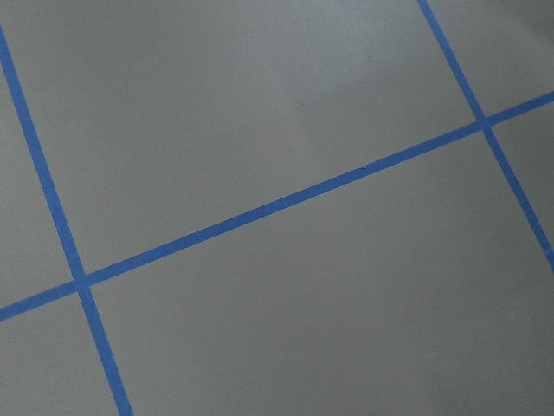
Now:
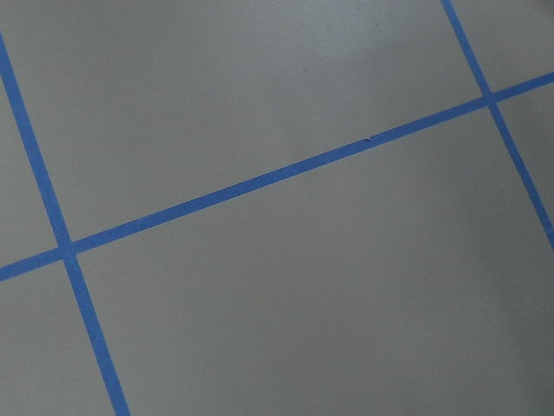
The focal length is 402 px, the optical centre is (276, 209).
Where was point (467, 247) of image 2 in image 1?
[465, 269]
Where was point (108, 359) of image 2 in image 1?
[120, 385]
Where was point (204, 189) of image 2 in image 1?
[208, 221]
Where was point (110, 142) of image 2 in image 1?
[120, 180]
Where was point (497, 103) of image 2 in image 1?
[491, 127]
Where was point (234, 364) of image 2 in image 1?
[239, 388]
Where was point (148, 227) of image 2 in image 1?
[156, 259]
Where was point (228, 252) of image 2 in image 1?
[232, 280]
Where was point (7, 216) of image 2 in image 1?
[26, 252]
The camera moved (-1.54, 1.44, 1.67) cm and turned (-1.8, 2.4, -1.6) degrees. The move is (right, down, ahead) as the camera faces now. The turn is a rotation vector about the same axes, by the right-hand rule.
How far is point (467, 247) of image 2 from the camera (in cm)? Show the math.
Same point in image 1: (465, 269)
Lens distortion: small
Without the rotation = (465, 269) rotated by (1.8, -2.4, 1.6) degrees = (443, 260)
Shift in x = 443 - 467 = -24 px
Pixels from centre = 443 - 276 = 167 px
Depth = (focal length * move right - pixels from centre * move ahead) / shift = (402 * (-1.54) - 167 * 1.67) / (-24) = (-619.08 - 278.89) / (-24) = -897.97 / (-24) = 37.4 cm
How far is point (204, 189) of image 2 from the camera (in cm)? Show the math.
Same point in image 1: (208, 221)
Lens distortion: small
Without the rotation = (208, 221) rotated by (1.8, -2.4, 1.6) degrees = (190, 206)
Shift in y = 206 - 189 = 17 px
Pixels from centre = 206 - 209 = -3 px
Depth = (focal length * move down - pixels from centre * move ahead) / shift = (402 * 1.44 - (-3) * 1.67) / 17 = (578.88 - (-5.01)) / 17 = 583.89 / 17 = 34.3 cm
